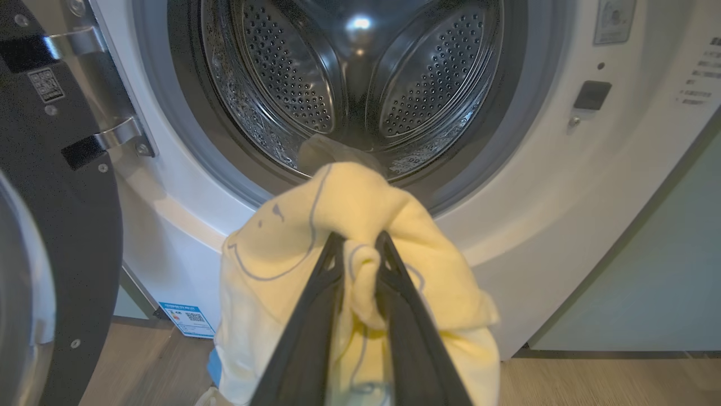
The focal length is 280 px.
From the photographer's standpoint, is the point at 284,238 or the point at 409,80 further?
the point at 409,80

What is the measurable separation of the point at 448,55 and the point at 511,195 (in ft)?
1.226

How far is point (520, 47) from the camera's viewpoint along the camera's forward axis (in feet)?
0.669

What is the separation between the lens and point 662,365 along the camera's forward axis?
507mm

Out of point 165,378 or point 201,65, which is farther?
point 165,378

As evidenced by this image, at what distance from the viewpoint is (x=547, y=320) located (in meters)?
0.401

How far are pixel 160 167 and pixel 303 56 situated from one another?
382mm

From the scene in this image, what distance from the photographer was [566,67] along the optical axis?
20.6 centimetres

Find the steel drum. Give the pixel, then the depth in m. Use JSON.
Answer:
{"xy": [434, 85], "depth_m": 0.570}

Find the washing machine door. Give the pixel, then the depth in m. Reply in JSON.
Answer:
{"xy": [72, 236], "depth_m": 0.211}

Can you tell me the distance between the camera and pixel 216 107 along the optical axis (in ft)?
1.013

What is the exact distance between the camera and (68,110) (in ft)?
0.649

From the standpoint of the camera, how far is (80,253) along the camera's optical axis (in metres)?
0.218

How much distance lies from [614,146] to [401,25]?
0.420 meters

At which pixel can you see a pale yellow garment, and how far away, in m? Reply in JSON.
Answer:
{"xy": [293, 225], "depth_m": 0.108}

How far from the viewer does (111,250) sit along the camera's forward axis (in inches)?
9.75

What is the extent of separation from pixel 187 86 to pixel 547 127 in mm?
322

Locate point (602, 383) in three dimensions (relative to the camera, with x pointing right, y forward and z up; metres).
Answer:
(0.446, 0.485, -0.342)

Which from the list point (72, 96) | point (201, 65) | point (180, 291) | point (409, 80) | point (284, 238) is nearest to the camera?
point (284, 238)

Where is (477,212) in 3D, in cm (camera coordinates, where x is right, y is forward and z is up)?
(12.7, 29.9, -1.7)
